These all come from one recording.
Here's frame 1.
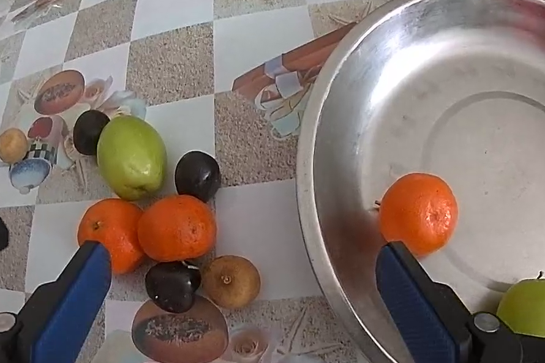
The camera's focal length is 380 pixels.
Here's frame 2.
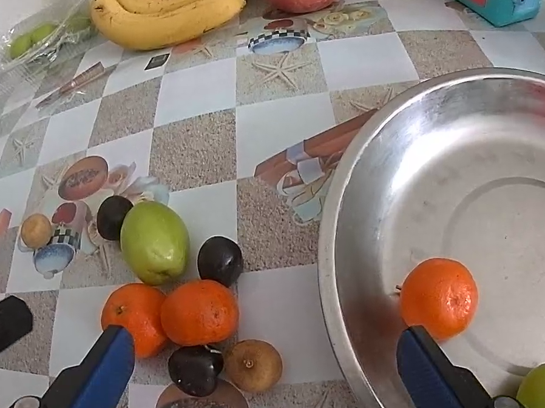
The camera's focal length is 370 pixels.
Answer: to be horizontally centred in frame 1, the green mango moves right.
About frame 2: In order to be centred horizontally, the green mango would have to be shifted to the right.
